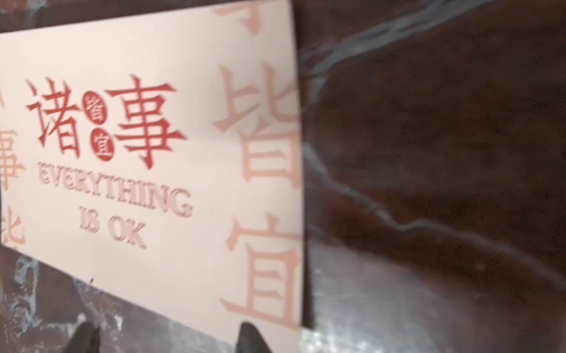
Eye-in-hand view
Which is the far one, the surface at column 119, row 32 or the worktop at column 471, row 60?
surface at column 119, row 32
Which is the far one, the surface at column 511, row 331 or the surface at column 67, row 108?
surface at column 67, row 108
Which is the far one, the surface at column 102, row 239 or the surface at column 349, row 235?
surface at column 102, row 239
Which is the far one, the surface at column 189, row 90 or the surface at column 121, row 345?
surface at column 121, row 345
